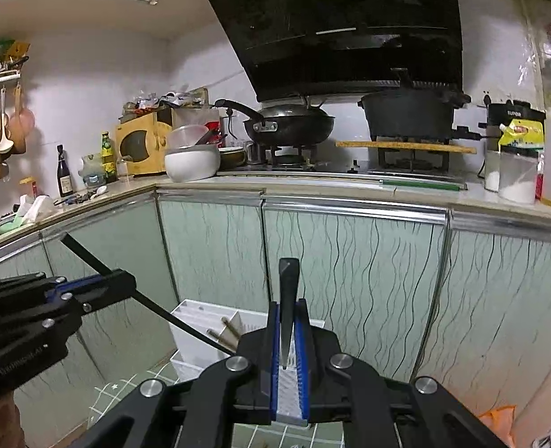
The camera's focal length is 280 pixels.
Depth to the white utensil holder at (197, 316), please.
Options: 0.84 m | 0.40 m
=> 0.40 m
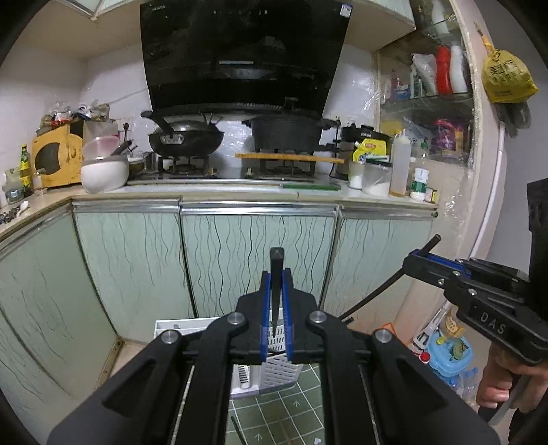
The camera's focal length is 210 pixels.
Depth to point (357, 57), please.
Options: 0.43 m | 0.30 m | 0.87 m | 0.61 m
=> 0.87 m
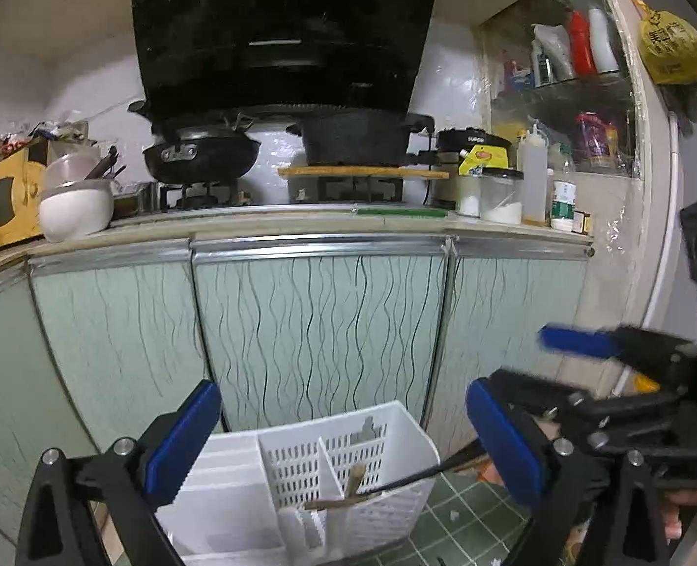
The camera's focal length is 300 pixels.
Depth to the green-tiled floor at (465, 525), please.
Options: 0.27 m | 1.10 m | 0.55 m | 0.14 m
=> 0.27 m
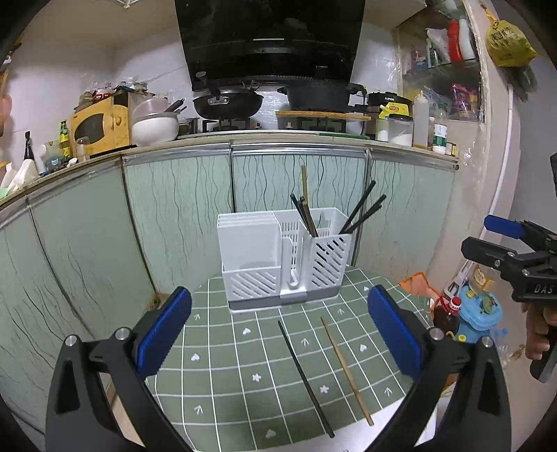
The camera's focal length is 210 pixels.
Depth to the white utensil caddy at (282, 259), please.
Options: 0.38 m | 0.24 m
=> 0.38 m
